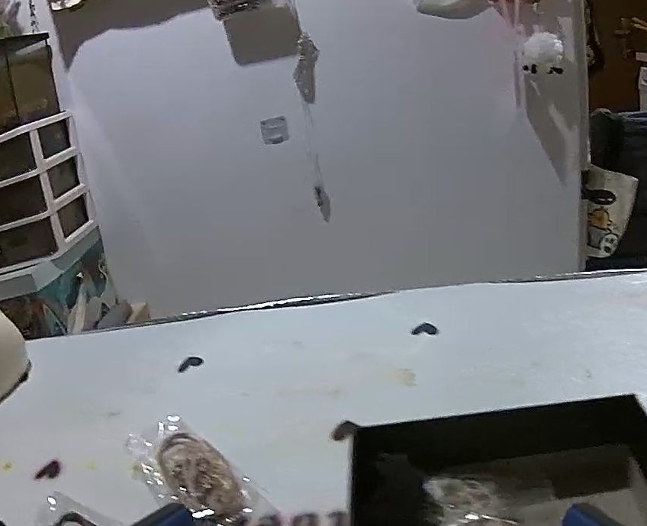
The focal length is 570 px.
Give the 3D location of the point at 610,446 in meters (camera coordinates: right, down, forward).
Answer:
(0.203, 0.125, 0.348)

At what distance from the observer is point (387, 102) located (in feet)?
3.883

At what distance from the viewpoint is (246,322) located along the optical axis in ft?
2.244

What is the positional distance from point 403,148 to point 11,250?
0.880m

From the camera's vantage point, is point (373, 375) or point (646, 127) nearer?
point (373, 375)

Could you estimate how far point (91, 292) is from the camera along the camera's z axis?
1.268m

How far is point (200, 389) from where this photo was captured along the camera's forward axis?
56.2 centimetres

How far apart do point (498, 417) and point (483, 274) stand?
0.987 meters

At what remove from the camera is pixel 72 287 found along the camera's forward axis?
118.3 cm

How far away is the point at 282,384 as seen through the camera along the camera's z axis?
547mm

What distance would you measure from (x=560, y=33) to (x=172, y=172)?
908 millimetres

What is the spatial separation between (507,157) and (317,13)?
1.693ft

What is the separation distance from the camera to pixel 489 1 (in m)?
1.066

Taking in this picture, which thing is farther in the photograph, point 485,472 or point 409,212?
point 409,212

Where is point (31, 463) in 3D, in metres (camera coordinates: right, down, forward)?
(-0.298, 0.184, 0.490)

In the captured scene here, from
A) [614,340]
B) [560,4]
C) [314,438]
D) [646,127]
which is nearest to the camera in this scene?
[314,438]

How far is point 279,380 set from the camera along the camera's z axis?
55.2cm

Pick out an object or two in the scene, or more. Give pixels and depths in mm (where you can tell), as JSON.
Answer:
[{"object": "clear bag", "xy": [478, 517]}, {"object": "black box", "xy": [494, 418], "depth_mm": 351}]
